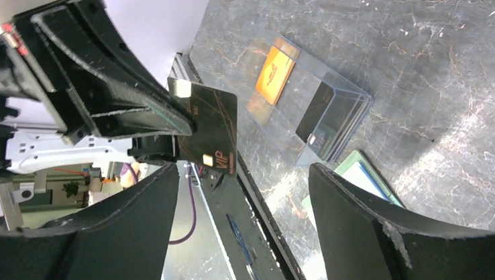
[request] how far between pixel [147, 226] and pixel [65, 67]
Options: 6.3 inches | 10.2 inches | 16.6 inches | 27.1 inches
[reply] 6.3 inches
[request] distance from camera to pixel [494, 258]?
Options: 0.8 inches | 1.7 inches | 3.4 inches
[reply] 1.7 inches
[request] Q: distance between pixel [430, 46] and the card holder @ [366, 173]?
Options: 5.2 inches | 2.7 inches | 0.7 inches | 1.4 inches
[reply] 5.2 inches
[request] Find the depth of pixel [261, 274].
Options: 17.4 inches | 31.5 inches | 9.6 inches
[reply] 17.4 inches
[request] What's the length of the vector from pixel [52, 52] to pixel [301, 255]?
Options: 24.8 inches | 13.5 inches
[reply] 13.5 inches
